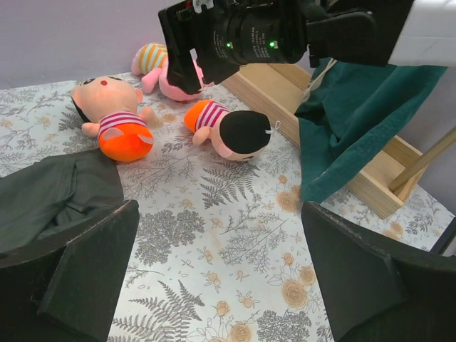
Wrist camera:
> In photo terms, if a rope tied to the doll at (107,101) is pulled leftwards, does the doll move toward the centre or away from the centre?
Away from the centre
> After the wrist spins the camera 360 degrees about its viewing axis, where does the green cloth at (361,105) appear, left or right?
Right
